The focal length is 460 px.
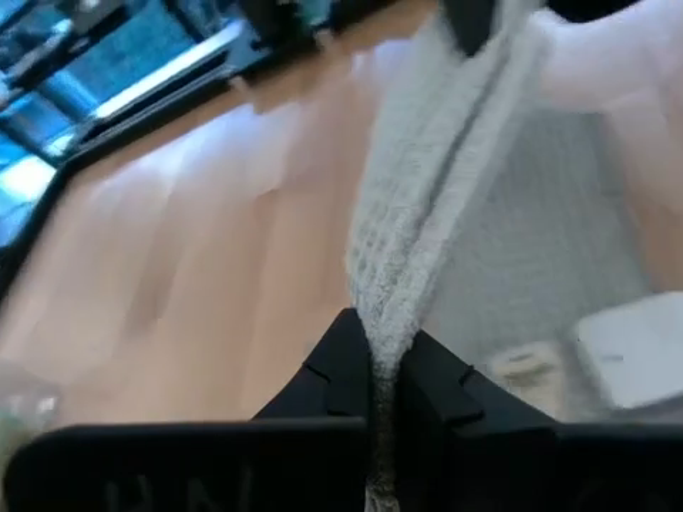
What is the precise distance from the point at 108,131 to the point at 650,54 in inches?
23.65

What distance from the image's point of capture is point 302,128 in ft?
1.286

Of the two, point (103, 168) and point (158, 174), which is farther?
point (103, 168)

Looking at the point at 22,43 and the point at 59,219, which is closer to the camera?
the point at 59,219

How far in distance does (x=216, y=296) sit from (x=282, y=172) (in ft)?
0.373

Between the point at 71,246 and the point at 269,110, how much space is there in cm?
27.4

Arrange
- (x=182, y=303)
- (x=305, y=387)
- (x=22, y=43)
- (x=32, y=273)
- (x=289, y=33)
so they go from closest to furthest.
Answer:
(x=305, y=387) < (x=182, y=303) < (x=289, y=33) < (x=32, y=273) < (x=22, y=43)

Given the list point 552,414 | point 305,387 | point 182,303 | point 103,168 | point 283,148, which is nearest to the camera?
point 305,387

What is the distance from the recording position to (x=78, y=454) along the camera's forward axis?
34 millimetres

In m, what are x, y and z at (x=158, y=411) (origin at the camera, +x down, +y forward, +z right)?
(0.099, 0.289, -0.117)

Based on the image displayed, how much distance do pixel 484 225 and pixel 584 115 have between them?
8.2 centimetres

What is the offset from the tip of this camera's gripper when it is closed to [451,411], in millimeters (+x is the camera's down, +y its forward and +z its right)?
(1, -46, 8)

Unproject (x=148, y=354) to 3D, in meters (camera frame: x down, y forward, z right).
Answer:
(0.071, 0.326, -0.139)

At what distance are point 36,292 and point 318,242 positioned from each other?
0.370 meters

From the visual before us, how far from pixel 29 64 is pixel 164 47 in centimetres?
129.4

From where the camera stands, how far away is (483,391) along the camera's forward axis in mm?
70

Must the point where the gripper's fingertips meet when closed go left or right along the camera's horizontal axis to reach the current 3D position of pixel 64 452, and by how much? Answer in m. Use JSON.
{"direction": "left", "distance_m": 0.028}

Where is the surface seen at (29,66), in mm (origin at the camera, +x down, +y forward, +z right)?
(-816, 1934, -1341)

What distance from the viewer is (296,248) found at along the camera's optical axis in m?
0.309

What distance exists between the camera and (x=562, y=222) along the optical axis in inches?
8.74

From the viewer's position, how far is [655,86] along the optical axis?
0.782ft

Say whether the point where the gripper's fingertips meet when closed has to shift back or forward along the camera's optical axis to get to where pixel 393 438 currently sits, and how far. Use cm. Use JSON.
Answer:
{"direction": "back", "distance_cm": 2.5}

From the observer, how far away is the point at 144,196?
47.9 centimetres

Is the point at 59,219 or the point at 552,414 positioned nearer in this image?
the point at 552,414

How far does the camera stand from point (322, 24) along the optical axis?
43.8cm

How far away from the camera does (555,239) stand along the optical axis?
21.8 cm

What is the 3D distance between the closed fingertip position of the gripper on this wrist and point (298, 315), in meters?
0.170
